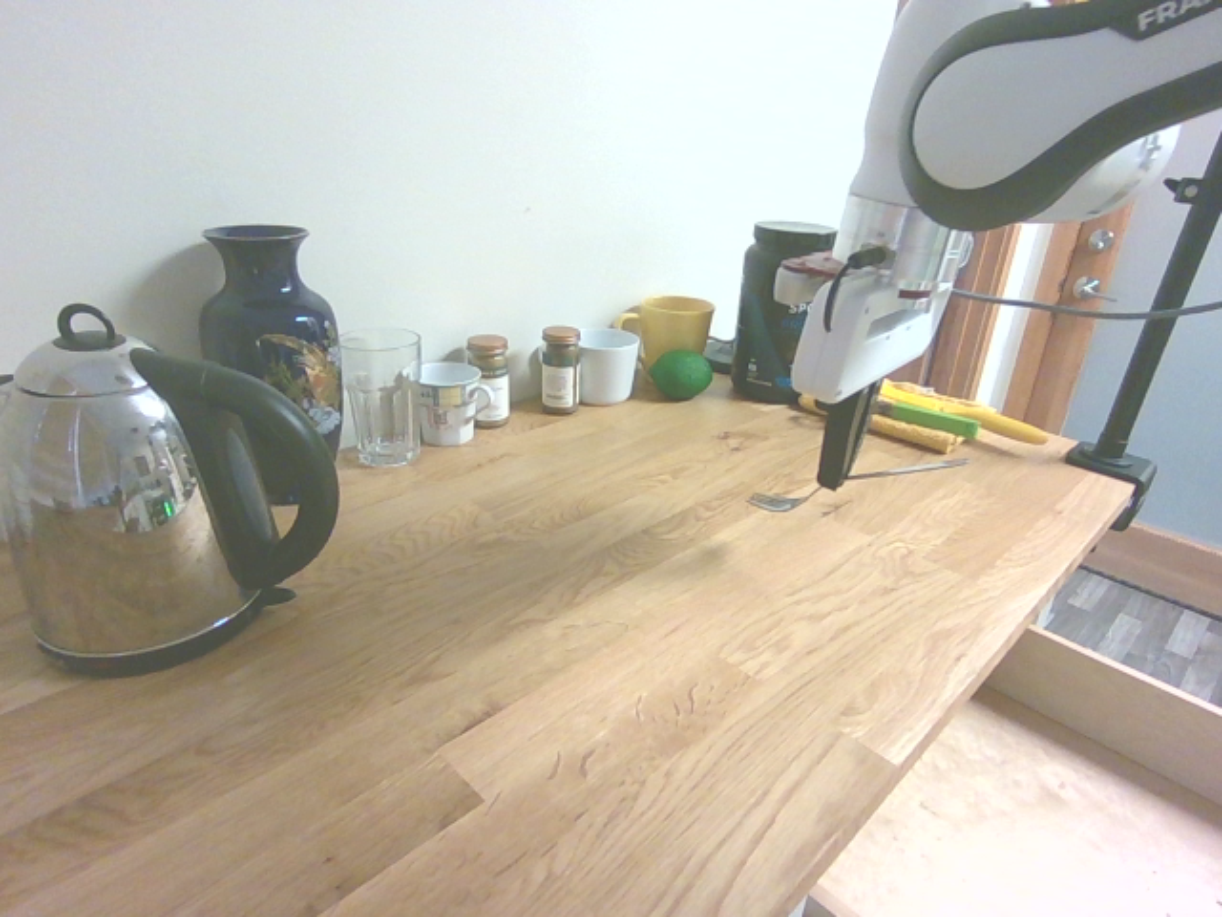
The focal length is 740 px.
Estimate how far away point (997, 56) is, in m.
0.354
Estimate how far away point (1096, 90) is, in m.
0.333
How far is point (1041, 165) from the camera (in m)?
0.353
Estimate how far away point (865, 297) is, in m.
0.475
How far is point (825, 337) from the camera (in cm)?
48.6
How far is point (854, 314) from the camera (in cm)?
47.4
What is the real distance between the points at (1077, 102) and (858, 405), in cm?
26.0
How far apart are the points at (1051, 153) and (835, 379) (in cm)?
17.7
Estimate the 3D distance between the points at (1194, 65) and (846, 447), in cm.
32.3
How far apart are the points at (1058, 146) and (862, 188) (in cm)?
16.9
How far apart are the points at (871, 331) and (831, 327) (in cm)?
4.6
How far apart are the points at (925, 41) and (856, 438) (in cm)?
27.5
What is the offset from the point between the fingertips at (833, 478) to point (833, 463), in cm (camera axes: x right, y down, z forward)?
-0.5, -1.3, -1.6
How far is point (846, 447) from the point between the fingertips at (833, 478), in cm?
3.9
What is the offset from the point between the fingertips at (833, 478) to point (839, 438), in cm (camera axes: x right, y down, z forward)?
-0.4, -3.3, -2.9
